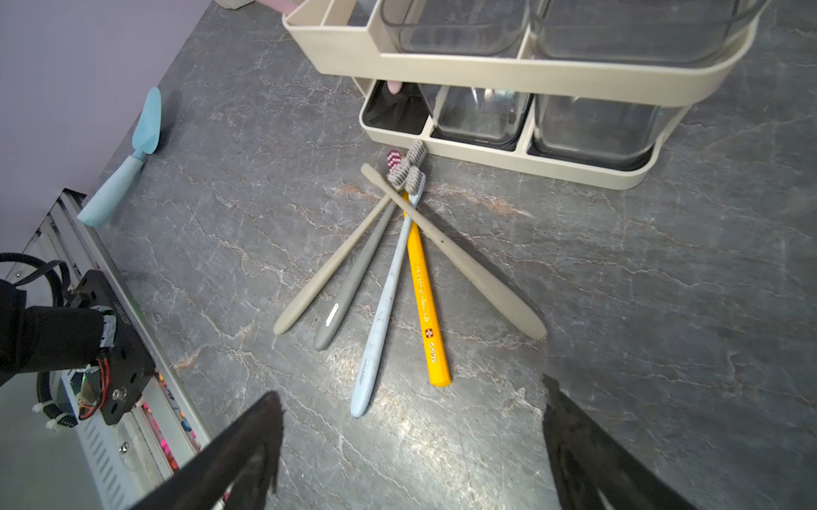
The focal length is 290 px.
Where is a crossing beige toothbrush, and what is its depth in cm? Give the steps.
Position in the image: (506, 301)
Edges: (361, 167), (544, 337)
Span in pixels = √((544 - 361)² + (337 - 167)²) = 250 px
Physical span ≈ 18.0 cm
Distance from the camera = focal length · physical span / span in pixels = 290 · 18.0 / 250 = 20.9 cm
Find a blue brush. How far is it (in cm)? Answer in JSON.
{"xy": [106, 199], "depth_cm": 38.5}
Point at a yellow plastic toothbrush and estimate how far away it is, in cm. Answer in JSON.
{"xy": [427, 310], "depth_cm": 21.0}
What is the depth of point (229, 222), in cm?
32.1
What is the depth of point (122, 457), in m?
0.29
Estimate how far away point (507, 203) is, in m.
0.22
